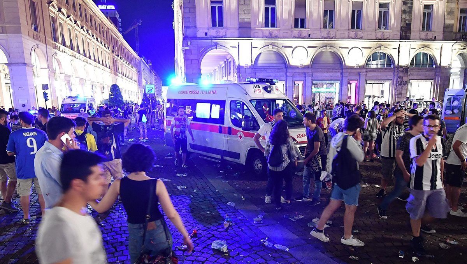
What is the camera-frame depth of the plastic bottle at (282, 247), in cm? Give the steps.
Opposite edges: (273, 245), (288, 249)
Actual size parallel to the image plane ~ 23.5 cm
Size in the image = sqrt((288 - 273)**2 + (249 - 245)**2) = 16 px
Focal length ~ 270 px
Distance from the camera = focal length * actual size / size in the image = 270 * 23.5 / 16 = 396.6 cm
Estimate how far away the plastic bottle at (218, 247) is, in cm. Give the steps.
Opposite edges: (211, 243), (227, 248)
Actual size parallel to the image plane ~ 25.3 cm
Size in the image = sqrt((227 - 211)**2 + (248 - 243)**2) = 17 px
Distance from the camera = focal length * actual size / size in the image = 270 * 25.3 / 17 = 401.8 cm
